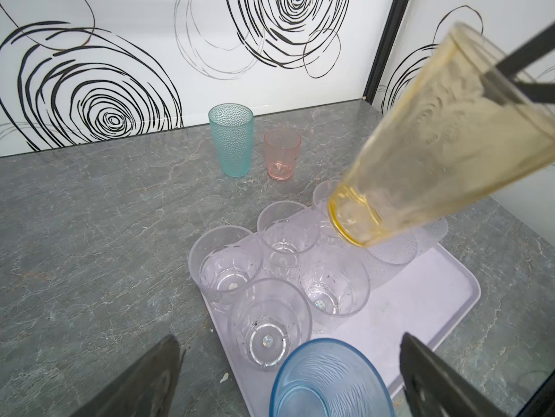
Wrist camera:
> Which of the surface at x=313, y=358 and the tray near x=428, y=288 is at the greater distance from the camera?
the tray near x=428, y=288
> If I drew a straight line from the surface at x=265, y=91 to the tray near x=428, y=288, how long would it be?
59.5cm
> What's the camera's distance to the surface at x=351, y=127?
66.0cm
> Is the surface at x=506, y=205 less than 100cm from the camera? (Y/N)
Y
